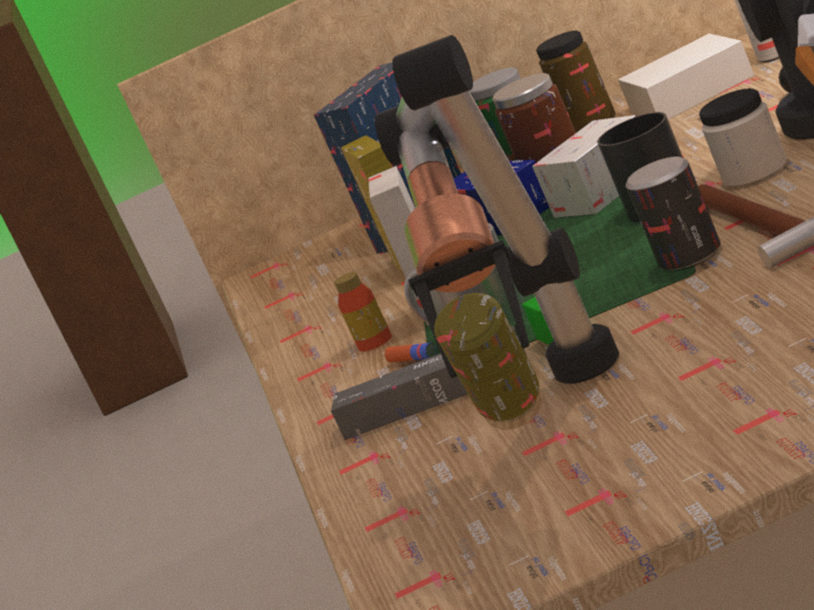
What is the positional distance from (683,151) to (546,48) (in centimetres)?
31.7

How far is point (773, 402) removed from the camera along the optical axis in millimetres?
2026

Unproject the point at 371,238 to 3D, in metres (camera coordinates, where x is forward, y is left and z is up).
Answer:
(2.967, 0.048, 0.090)

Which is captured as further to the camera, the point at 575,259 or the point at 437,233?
the point at 575,259

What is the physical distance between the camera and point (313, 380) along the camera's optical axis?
2.611 meters

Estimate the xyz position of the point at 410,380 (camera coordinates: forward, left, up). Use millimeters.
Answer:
(2361, -4, -82)

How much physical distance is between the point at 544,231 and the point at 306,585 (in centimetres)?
173.3

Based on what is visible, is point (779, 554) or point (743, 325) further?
point (779, 554)

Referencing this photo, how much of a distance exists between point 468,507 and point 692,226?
1.621 feet

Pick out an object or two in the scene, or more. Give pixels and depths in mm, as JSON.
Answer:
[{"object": "box", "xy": [687, 76], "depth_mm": 2979}]

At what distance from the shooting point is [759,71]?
301.4 cm

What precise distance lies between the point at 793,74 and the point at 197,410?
8.202 ft

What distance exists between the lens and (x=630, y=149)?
2.595 metres

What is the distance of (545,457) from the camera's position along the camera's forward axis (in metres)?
2.127

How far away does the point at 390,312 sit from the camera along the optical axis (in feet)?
8.943

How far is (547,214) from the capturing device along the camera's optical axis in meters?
2.817

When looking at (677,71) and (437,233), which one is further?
(677,71)

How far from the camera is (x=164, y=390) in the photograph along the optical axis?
515.9cm
